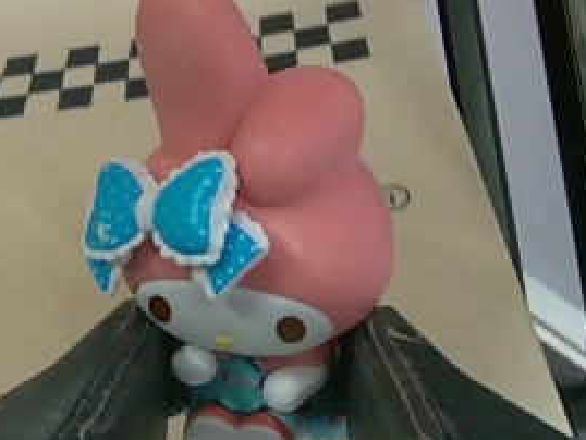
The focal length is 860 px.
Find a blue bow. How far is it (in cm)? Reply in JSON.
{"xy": [188, 212], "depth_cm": 11.1}
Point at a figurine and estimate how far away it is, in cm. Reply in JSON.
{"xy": [251, 231], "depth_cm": 11.4}
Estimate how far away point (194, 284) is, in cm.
11.8
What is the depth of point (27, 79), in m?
0.308
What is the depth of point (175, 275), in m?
0.119
